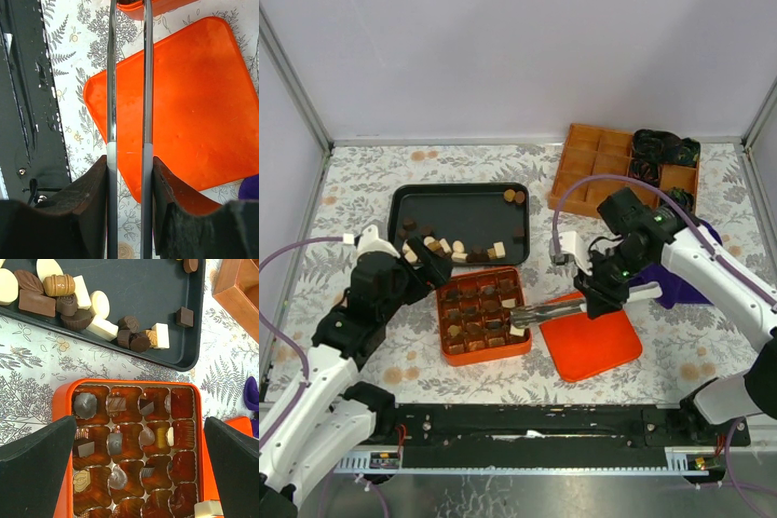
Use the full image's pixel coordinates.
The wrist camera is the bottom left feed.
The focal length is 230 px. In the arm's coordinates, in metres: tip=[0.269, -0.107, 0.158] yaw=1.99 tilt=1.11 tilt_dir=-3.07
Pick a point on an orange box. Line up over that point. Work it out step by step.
Orange box: pixel (62, 399)
Where the gripper would land: (68, 419)
Offset right in the image: about -0.020 m
Offset up in the image: about 0.020 m
Image right, in the arm's axes = (cos(yaw), sin(yaw)) = (cos(1.99), sin(1.99)) = (-0.407, 0.913)
Image up, in the arm's axes = (-sin(yaw), cos(yaw)) = (-0.913, -0.407)
Move = offset right * image right + offset up * image up = -0.020 * (-0.407, 0.913) + 0.020 * (-0.913, -0.407) = (-0.010, -0.026) m
New position = tip + move = (0.269, -0.107) + (-0.010, -0.026) = (0.259, -0.133) m
Distance to move = sqrt((-0.010)^2 + (-0.026)^2) = 0.028 m
Lined up to begin with (within 0.02 m)? 0.028 >= 0.02, so no
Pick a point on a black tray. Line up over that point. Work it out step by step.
Black tray: pixel (150, 291)
Where the gripper would land: (68, 419)
Offset right in the image: about 0.114 m
Offset up in the image: about 0.195 m
Image right, in the arm's axes = (cos(yaw), sin(yaw)) = (cos(1.99), sin(1.99)) = (-0.407, 0.913)
Image up, in the arm's axes = (-sin(yaw), cos(yaw)) = (-0.913, -0.407)
Move = offset right * image right + offset up * image up = 0.114 * (-0.407, 0.913) + 0.195 * (-0.913, -0.407) = (-0.224, 0.025) m
New position = tip + move = (0.269, -0.107) + (-0.224, 0.025) = (0.045, -0.082) m
Distance to move = sqrt((-0.224)^2 + 0.025^2) = 0.225 m
Lined up to begin with (within 0.02 m)? 0.225 >= 0.02, so no
